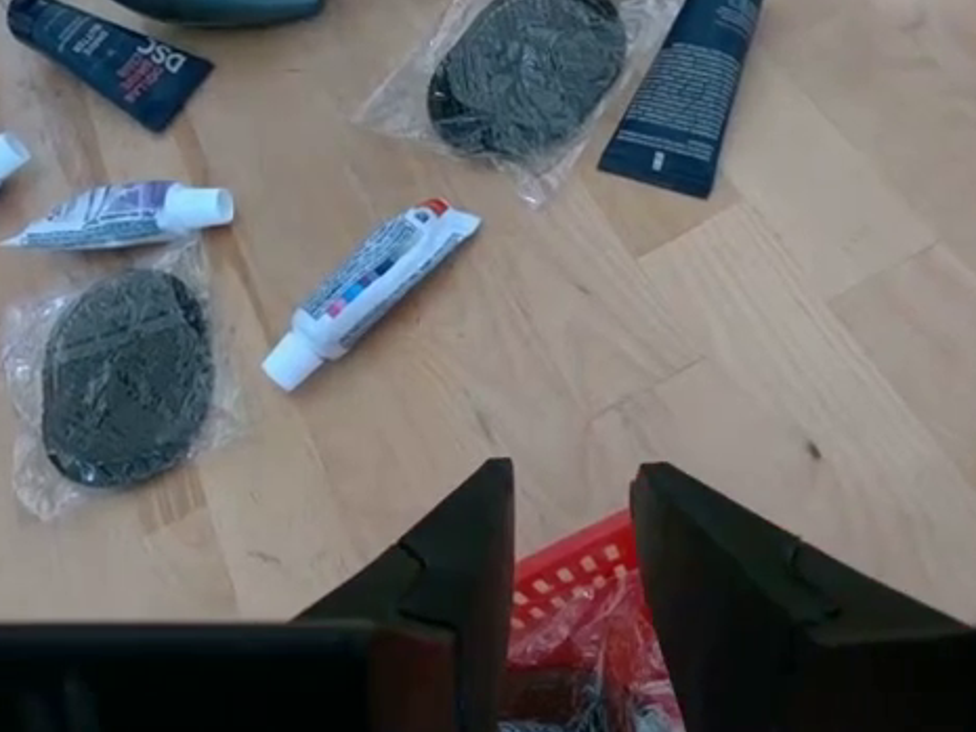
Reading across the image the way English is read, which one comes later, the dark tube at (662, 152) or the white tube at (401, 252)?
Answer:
the dark tube
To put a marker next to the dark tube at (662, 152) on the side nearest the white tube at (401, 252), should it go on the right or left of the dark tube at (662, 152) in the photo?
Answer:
left
